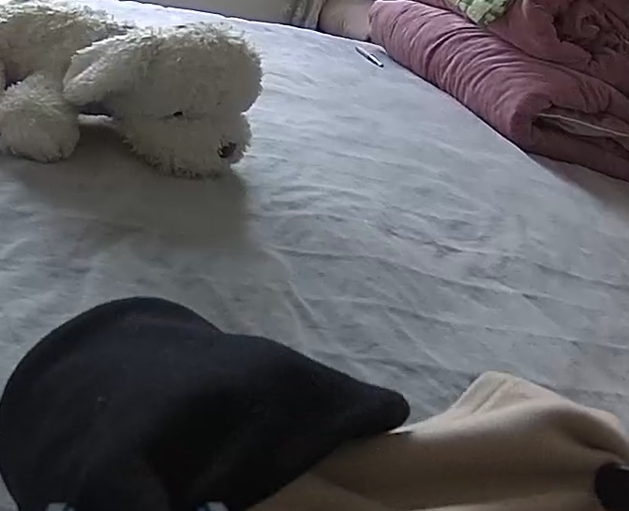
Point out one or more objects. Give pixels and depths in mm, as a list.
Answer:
- garment (141, 406): 175 mm

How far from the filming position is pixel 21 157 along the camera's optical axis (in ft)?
1.564

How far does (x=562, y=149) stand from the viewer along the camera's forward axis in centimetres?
102.6

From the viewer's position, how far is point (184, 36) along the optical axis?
0.510m

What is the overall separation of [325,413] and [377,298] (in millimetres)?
232

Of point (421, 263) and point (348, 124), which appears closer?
point (421, 263)

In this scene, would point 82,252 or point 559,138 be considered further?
point 559,138

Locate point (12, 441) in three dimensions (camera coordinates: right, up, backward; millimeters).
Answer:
(-86, -53, -183)

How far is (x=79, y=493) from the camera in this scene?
0.496 feet

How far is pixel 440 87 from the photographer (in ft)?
4.062

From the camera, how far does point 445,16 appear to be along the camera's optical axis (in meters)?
1.240

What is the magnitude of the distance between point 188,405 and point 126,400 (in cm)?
1.8

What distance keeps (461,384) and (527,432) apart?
12.9cm

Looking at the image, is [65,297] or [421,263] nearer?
[65,297]

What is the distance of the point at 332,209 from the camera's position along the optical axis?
0.543 meters

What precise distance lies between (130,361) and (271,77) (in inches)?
31.85

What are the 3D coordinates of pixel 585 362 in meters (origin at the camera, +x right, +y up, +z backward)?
(0.187, -0.065, -0.449)

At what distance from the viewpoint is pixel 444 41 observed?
119.4 cm
